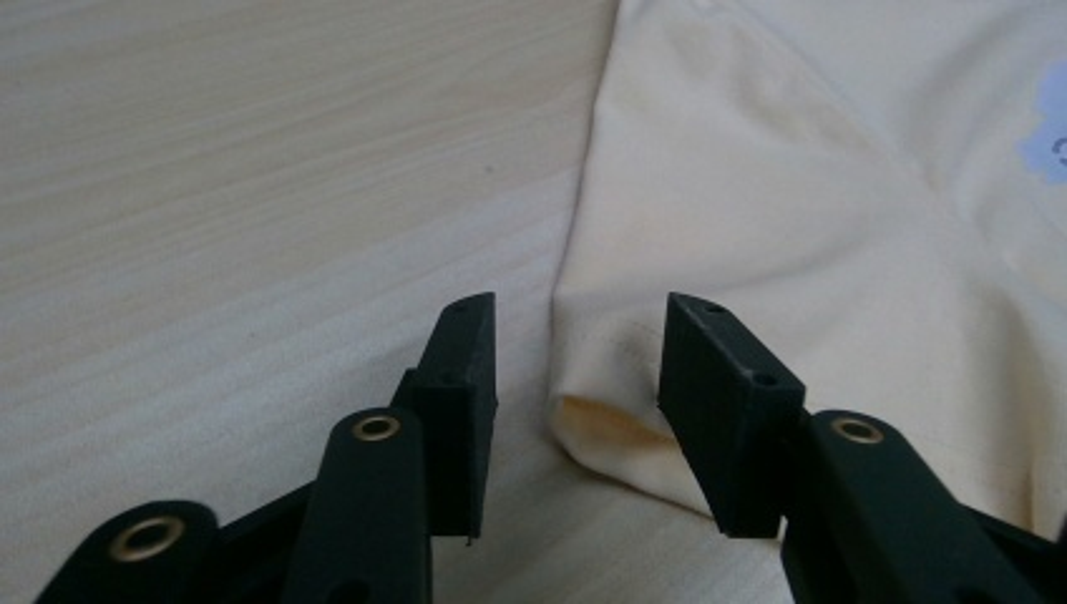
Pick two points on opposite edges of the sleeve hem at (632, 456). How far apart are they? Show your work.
Actual size ≈ 1.3 cm
Endpoints: (621, 483), (646, 425)
Apparent size = √((646 − 621)² + (483 − 425)²) = 63 px
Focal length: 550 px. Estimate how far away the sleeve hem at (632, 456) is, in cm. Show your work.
Depth = focal length × actual size / apparent size = 550 × 1.3 / 63 = 11.3 cm
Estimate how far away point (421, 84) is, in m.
0.168
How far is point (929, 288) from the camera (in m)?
0.151
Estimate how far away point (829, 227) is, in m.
0.158
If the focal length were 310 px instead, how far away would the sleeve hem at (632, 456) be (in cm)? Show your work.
Depth = focal length × actual size / apparent size = 310 × 1.3 / 63 = 6.4 cm
